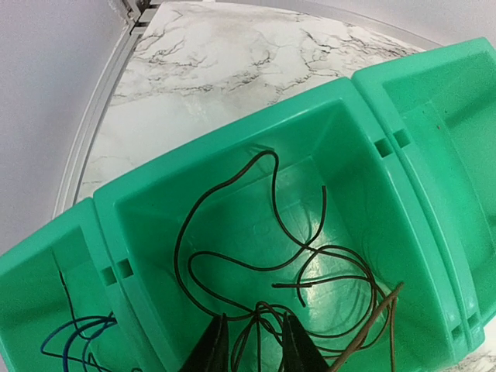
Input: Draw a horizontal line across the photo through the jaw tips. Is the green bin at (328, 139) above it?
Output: yes
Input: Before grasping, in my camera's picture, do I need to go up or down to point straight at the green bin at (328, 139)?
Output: up
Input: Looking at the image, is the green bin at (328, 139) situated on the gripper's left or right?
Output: right
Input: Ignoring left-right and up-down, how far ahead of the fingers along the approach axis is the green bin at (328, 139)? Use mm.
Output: 69 mm
